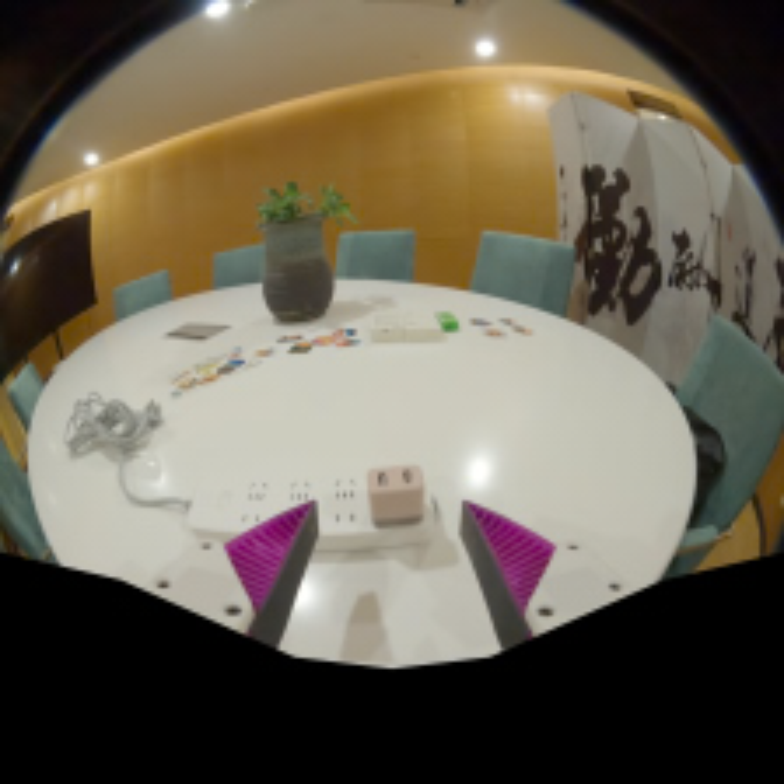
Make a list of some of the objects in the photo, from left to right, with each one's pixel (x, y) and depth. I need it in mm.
1. grey notebook: [197, 330]; 810 mm
2. teal chair: [239, 267]; 1667 mm
3. white power strip: [239, 505]; 234 mm
4. green plant: [281, 208]; 597 mm
5. dark grey plant pot: [295, 271]; 693 mm
6. teal chair: [358, 253]; 1619 mm
7. pink plug adapter: [397, 495]; 212 mm
8. teal chair: [519, 267]; 1177 mm

